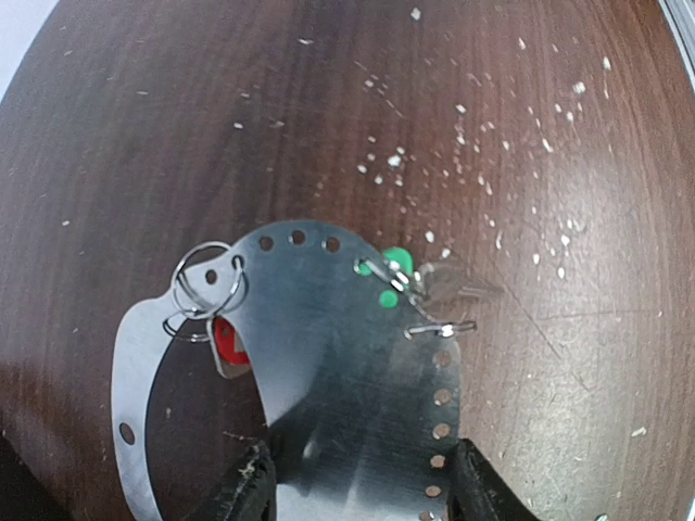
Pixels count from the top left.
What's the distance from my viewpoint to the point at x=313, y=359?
~9.1 centimetres.

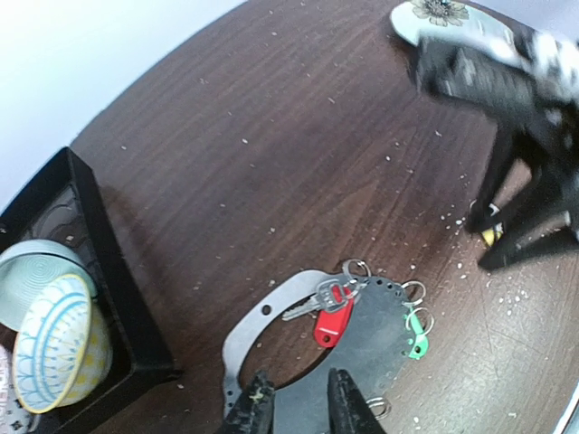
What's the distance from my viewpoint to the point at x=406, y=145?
~28.6 centimetres.

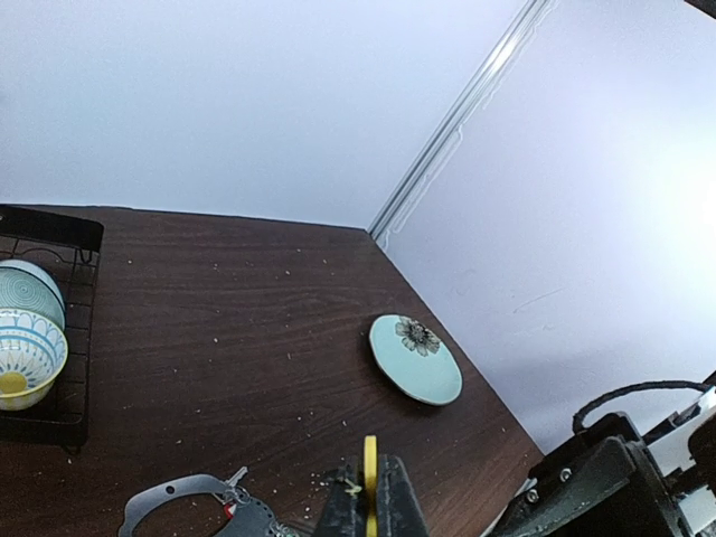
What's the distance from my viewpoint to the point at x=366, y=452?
~9.0 centimetres.

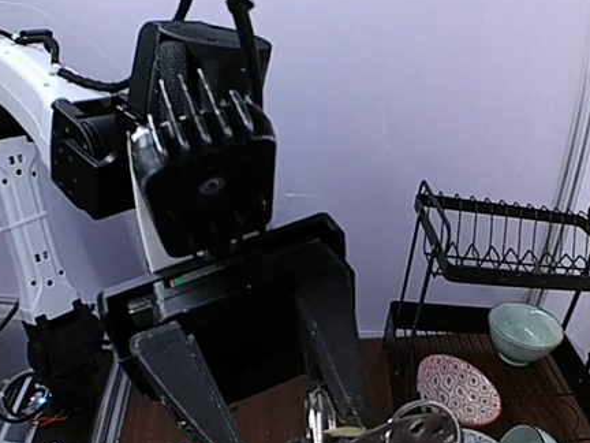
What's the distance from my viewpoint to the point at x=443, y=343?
~68.0 centimetres.

